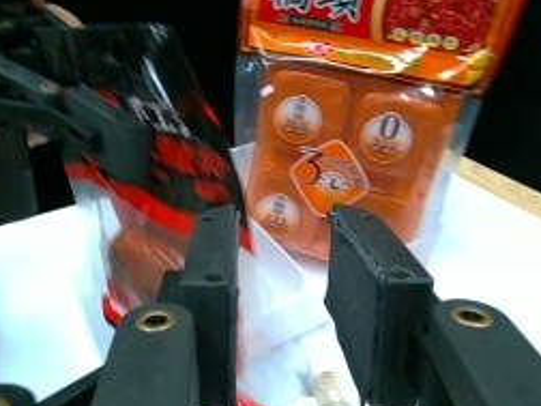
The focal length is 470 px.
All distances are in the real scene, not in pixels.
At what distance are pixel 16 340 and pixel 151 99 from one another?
26.8 centimetres

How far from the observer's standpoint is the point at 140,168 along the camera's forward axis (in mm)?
168

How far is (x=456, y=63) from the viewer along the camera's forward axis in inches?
13.08

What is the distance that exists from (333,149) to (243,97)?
0.268ft

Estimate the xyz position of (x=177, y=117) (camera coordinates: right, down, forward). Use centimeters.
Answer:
(-3.2, -2.9, 15.8)

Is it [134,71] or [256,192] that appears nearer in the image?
[134,71]

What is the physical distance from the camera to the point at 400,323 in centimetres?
7.7

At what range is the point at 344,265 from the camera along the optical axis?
9.4 centimetres

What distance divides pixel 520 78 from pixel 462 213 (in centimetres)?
123.2

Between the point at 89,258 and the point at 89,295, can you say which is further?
the point at 89,258

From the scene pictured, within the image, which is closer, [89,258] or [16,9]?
[16,9]

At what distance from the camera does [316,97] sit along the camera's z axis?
1.166ft

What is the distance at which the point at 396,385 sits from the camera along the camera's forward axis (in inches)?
3.14

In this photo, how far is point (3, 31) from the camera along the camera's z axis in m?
0.194

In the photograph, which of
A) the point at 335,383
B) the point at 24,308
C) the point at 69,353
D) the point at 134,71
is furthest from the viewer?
the point at 24,308

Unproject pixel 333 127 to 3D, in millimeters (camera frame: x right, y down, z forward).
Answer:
(48, -57, 360)

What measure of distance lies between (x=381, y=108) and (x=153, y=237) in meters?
0.223

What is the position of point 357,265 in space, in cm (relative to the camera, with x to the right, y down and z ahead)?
(1.6, 1.1, 8.6)

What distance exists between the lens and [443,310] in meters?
0.071

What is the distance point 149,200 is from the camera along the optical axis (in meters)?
0.178

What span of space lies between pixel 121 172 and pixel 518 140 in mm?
1654

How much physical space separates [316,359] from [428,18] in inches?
9.57

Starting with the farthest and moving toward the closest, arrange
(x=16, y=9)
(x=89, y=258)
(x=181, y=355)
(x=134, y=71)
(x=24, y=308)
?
1. (x=89, y=258)
2. (x=24, y=308)
3. (x=16, y=9)
4. (x=134, y=71)
5. (x=181, y=355)
